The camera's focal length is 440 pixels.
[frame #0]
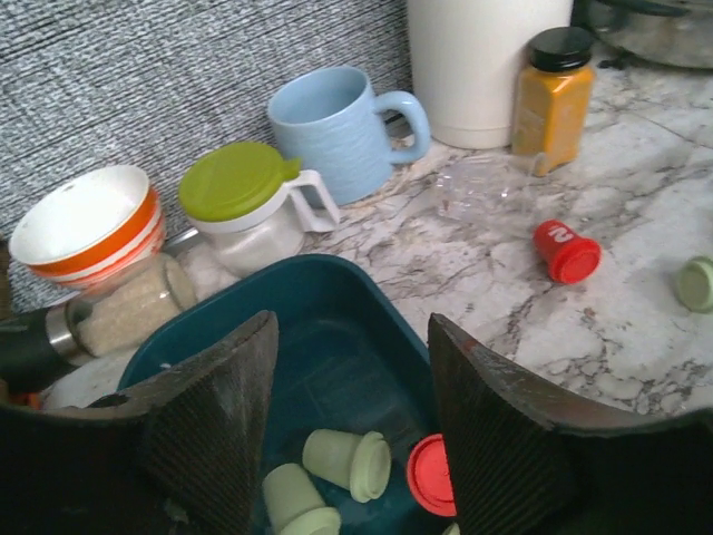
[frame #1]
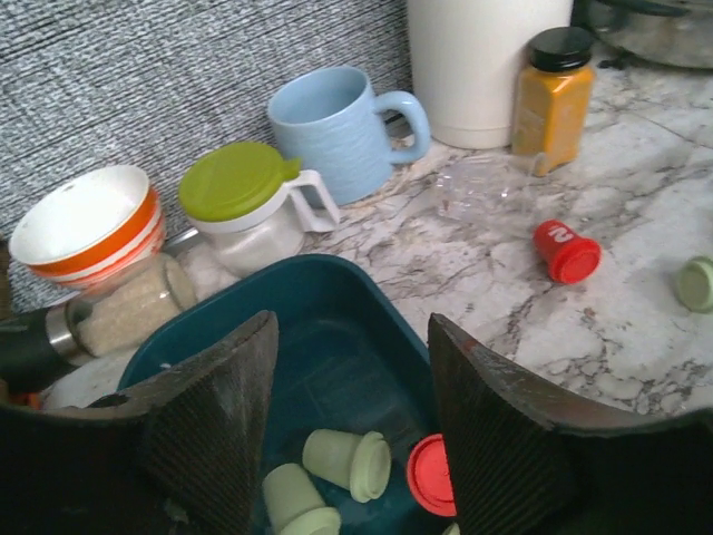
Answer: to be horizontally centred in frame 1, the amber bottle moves left.
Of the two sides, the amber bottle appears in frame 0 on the right.
